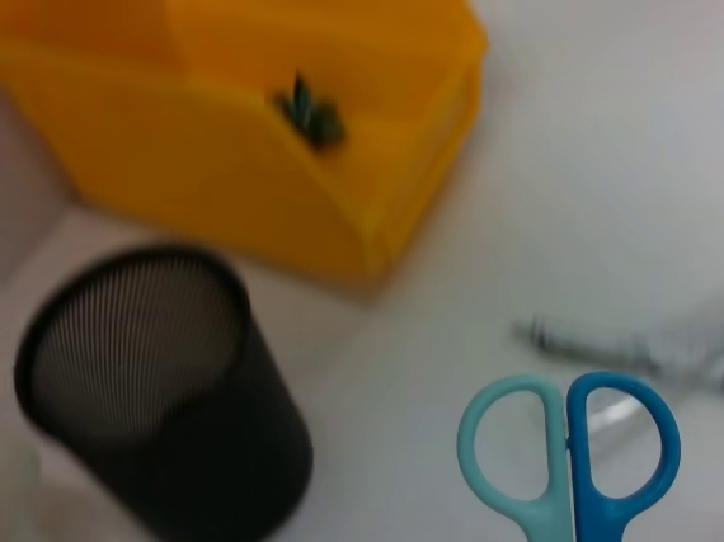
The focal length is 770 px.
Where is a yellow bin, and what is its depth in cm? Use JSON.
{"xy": [255, 191], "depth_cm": 35.3}
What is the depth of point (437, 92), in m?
0.417
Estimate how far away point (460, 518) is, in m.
0.322
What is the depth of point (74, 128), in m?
0.387
